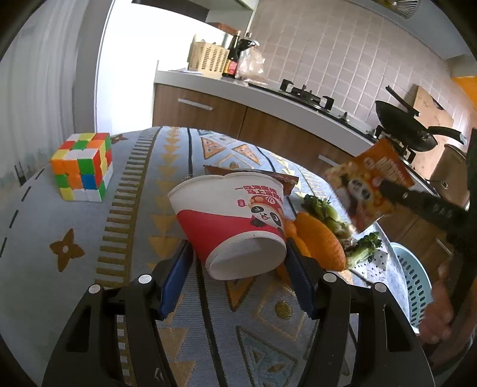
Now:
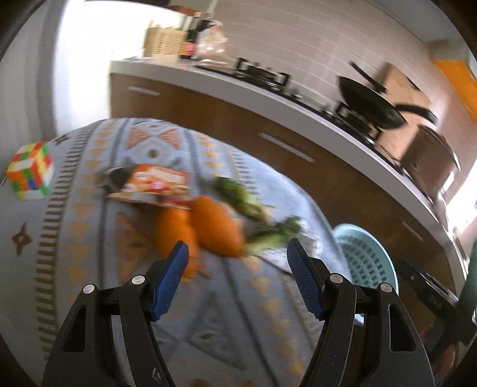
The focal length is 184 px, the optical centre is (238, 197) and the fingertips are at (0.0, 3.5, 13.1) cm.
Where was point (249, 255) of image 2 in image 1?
[346, 268]
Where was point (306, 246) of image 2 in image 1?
[380, 259]
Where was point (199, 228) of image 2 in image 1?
[308, 242]
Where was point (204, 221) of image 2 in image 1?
[313, 235]
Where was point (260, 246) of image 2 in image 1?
[355, 260]
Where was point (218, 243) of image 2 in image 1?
[328, 257]
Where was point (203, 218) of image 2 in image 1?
[311, 233]
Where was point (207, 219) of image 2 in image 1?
[316, 234]
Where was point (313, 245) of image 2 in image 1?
[386, 258]
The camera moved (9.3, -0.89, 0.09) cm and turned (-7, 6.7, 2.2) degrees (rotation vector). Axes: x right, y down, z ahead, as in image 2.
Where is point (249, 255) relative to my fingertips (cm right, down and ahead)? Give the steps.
Same point in image 1: (346, 268)
Lens distortion: too large to triangulate
Depth: about 18.6 cm
Right of the camera: about 1.1 cm
Down from the camera: about 6.2 cm
Offset = (right, down, depth) - fingertips = (1.1, 6.2, 18.6) - (0.0, 3.5, 13.1) = (1.1, 2.7, 5.5) cm
Is that point where the fingertips would close? no
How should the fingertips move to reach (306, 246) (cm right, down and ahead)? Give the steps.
Same point in image 1: (380, 259)
Lens distortion: too large to triangulate
Depth: about 22.1 cm
Right of the camera: about 8.8 cm
Down from the camera: about 6.4 cm
Offset = (right, down, depth) - fingertips = (8.8, 6.4, 22.1) - (0.0, 3.5, 13.1) = (8.8, 2.9, 9.0) cm
Is that point where the fingertips would close? no
